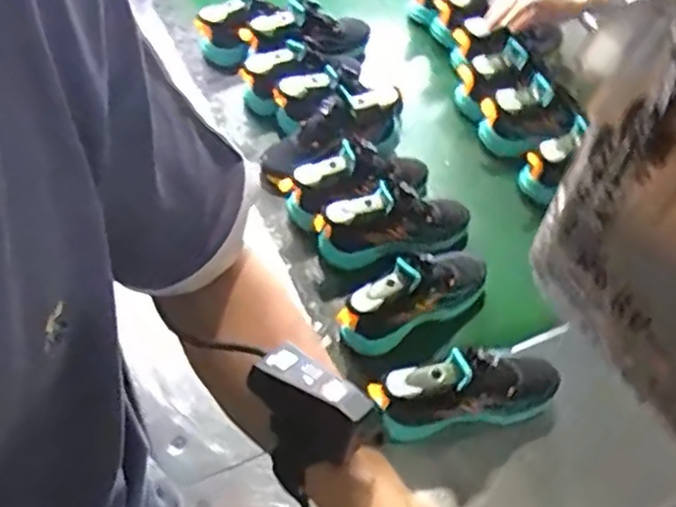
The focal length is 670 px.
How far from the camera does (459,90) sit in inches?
47.21

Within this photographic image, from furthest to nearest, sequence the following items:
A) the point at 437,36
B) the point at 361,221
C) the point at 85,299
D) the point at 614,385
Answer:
1. the point at 437,36
2. the point at 361,221
3. the point at 614,385
4. the point at 85,299

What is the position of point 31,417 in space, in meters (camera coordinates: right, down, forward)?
(-0.135, 0.072, 0.296)

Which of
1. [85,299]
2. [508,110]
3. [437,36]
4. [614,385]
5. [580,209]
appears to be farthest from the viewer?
[437,36]

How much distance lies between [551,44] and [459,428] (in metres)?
0.820

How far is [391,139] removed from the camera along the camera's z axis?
3.579ft

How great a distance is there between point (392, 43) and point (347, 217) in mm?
593

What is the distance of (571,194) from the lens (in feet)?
1.281

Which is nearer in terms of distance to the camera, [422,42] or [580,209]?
[580,209]

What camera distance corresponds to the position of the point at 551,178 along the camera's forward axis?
1.033 m

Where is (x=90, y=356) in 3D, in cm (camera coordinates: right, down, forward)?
(-11.9, 5.0, 32.5)

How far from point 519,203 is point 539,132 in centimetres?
11.7

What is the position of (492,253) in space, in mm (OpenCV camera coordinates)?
(233, 1, 1019)

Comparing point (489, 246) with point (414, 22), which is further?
point (414, 22)

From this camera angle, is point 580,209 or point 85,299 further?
point 580,209

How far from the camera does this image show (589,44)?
1.389 meters

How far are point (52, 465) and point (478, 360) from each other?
49.9 centimetres

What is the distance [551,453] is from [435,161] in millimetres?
512

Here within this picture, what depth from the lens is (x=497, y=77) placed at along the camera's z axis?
111.9 centimetres

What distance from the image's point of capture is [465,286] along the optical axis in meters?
0.909

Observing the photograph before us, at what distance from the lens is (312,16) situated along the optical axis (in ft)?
3.737

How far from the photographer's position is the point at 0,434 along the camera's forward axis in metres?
0.280

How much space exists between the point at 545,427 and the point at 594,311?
46.1 centimetres
